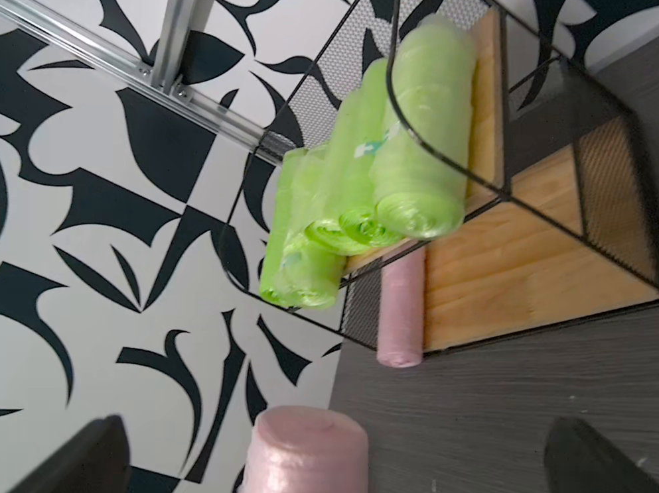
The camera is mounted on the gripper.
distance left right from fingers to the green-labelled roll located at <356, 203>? 0.006m right
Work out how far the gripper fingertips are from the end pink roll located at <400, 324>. 0.393m
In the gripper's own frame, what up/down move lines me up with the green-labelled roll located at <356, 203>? 0.054m down
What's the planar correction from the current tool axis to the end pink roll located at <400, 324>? 0.057m right, 0.246m down
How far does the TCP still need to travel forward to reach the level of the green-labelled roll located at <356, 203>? 0.197m
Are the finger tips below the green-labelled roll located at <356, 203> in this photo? yes
